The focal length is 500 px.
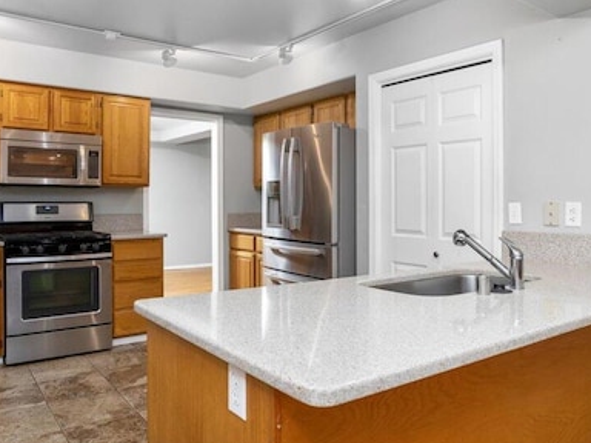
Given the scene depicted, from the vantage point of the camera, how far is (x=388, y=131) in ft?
11.3

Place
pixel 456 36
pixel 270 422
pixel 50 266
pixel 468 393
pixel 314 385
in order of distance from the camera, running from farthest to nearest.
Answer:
1. pixel 50 266
2. pixel 456 36
3. pixel 468 393
4. pixel 270 422
5. pixel 314 385

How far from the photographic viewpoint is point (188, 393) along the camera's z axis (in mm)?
1372

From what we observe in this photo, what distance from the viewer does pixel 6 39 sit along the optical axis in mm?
3792

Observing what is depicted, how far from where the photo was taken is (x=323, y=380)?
2.93 ft

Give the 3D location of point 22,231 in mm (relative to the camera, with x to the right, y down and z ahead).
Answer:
(-2251, 79, 4130)

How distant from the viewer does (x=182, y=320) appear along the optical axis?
1321 mm

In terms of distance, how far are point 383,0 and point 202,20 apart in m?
1.24

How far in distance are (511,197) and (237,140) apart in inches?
132

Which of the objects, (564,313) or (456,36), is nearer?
(564,313)

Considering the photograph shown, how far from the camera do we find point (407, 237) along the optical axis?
132 inches

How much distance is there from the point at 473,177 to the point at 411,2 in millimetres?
1143

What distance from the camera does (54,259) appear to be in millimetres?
3839

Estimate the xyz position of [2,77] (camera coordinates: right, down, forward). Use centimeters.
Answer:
(-226, -111, 381)

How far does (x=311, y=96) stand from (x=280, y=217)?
1.13 meters

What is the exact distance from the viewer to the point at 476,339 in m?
1.15

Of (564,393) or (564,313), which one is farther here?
(564,393)

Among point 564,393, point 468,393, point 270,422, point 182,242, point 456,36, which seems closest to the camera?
point 270,422

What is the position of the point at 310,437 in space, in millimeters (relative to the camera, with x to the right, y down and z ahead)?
(31, 459, 1090)

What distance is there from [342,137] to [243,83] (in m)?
1.81

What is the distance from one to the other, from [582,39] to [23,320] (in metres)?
3.96

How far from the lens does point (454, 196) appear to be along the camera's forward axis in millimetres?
3042
